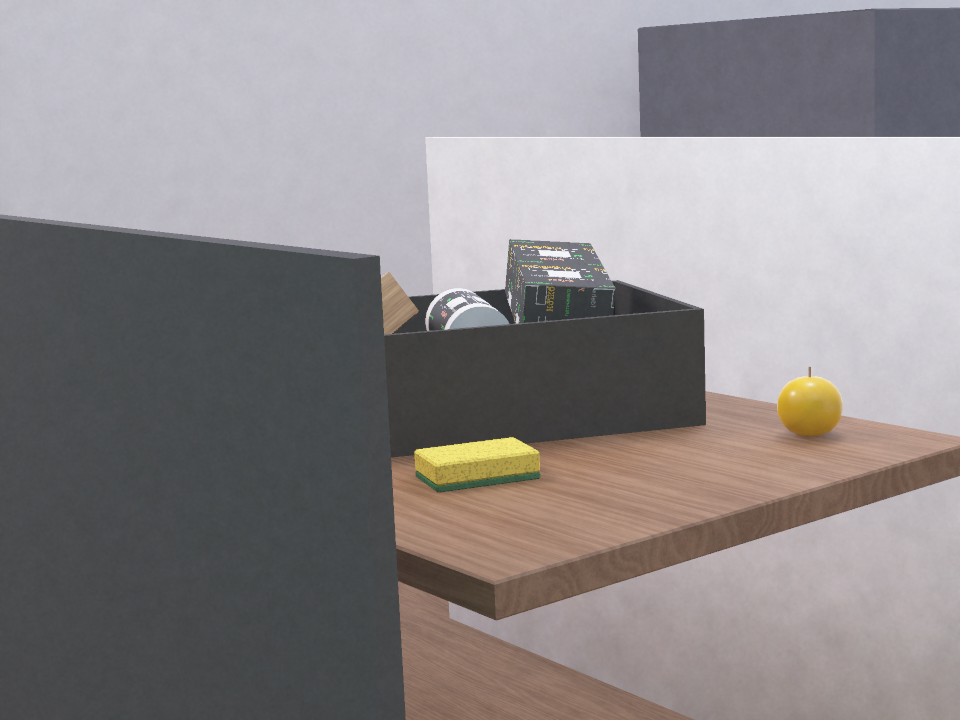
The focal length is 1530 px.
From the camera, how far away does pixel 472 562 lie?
1.148 metres

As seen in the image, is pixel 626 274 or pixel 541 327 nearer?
pixel 541 327

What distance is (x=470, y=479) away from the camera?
4.449 feet

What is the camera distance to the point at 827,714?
2.117 m

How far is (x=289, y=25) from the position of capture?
4650mm

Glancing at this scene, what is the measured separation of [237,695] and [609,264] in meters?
1.264

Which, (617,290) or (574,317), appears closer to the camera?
(574,317)

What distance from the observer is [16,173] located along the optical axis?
4828mm

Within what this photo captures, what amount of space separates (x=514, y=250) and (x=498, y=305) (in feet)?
0.350

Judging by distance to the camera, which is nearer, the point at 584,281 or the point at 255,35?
the point at 584,281

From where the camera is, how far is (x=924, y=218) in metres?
1.873

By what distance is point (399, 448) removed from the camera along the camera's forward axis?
58.47 inches

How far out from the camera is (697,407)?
1.556 m

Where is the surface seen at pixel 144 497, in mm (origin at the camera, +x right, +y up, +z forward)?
(-285, -117, 1298)

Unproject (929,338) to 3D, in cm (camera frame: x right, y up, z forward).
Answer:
(55.7, 2.7, 189.3)

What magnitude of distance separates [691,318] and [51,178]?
12.048 feet

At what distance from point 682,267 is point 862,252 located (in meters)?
0.326
